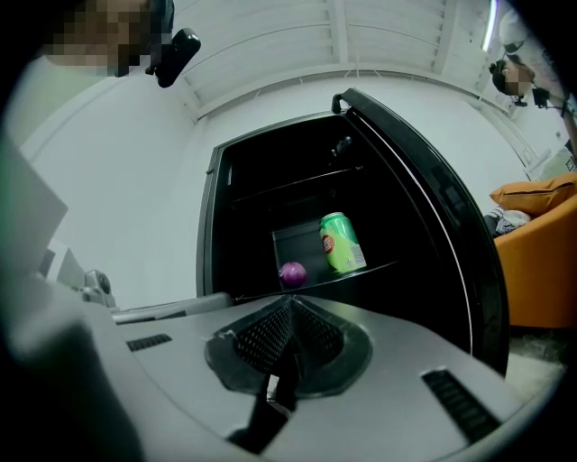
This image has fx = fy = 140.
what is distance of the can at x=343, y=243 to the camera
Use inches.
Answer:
Approximately 8.7 inches.
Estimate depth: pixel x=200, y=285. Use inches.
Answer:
I'd estimate 6.9 inches.
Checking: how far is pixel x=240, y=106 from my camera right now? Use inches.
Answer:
50.5 inches or so.
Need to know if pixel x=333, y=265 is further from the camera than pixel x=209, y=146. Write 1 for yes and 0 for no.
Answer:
0
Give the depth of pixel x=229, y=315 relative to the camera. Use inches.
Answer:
Close to 2.6 inches.
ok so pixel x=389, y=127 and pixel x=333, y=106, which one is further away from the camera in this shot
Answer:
Pixel x=333, y=106 is deeper.
